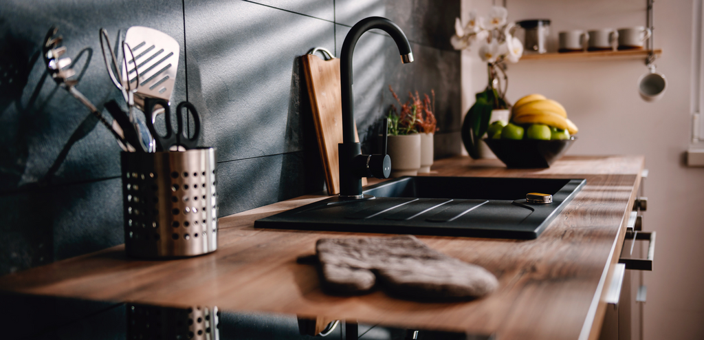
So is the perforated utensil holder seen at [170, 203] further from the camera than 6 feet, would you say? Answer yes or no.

No.

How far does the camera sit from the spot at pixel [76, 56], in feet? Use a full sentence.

The distance between the camera and the spot at pixel [76, 56] comes out to 4.3 feet.

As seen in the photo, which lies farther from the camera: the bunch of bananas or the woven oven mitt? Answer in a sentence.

Between the bunch of bananas and the woven oven mitt, the greater distance from the camera belongs to the bunch of bananas.

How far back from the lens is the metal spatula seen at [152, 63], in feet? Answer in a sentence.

As far as I can tell, the metal spatula seen at [152, 63] is 4.7 feet from the camera.

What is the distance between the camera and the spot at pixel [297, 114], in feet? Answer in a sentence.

In camera coordinates, the spot at pixel [297, 114] has a depth of 6.5 feet.

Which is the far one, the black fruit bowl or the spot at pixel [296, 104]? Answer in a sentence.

As for the black fruit bowl and the spot at pixel [296, 104], the farther away is the black fruit bowl.

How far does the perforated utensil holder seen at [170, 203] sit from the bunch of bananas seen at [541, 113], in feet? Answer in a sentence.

Measured in 3D, the distance from the bunch of bananas seen at [541, 113] to the perforated utensil holder seen at [170, 203] is 5.0 feet.

